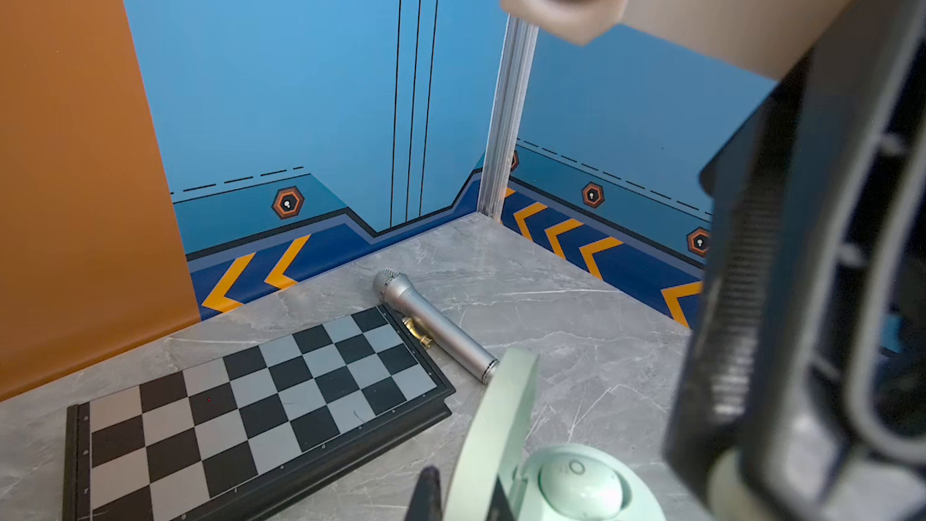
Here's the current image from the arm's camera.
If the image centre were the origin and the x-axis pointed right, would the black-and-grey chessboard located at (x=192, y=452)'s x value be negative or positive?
Negative
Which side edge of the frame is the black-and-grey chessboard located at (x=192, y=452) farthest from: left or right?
Right
